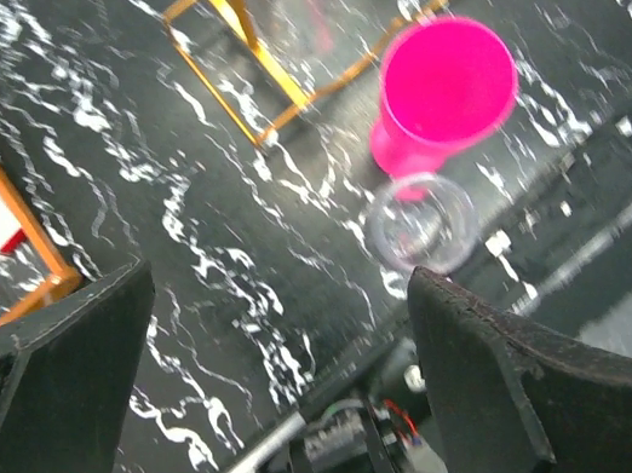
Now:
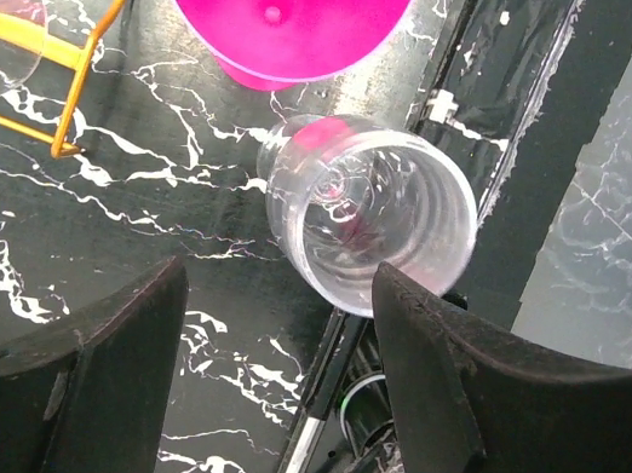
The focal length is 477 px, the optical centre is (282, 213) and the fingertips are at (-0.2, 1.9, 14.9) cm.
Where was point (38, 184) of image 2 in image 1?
[227, 158]
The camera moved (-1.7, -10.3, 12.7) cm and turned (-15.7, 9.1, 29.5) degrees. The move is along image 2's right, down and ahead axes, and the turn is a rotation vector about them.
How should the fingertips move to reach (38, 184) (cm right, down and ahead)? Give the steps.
In image 1: (227, 158)
Lens distortion: small
Corrected for the turn = (227, 158) rotated by (15.7, -9.1, -29.5) degrees = (87, 78)
Parallax in y = 78 - 184 = -106 px
Pixels from centre = 78 - 213 = -135 px
Depth = (focal length · move down - pixels from centre · move ahead) / parallax = (477 · (-10.3) - (-135) · 12.7) / (-106) = (-4913.1 - (-1714.5)) / (-106) = -3198.6 / (-106) = 30.2 cm
Right of the camera ≈ -15.7 cm
Down from the camera ≈ -1.9 cm
Offset = (right, down, depth) - fingertips = (-15.7, -1.9, 30.2) - (-0.2, 1.9, 14.9) = (-15.5, -3.8, 15.3) cm
Between the fingers? no
